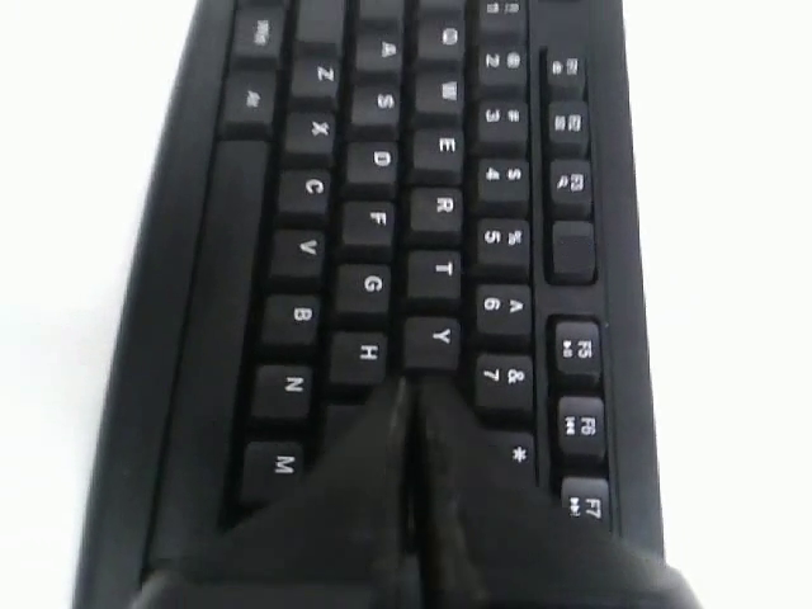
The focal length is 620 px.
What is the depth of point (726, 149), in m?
0.202
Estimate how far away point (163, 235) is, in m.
0.183
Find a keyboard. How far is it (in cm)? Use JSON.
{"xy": [393, 190], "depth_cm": 18.0}
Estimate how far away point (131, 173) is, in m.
0.204
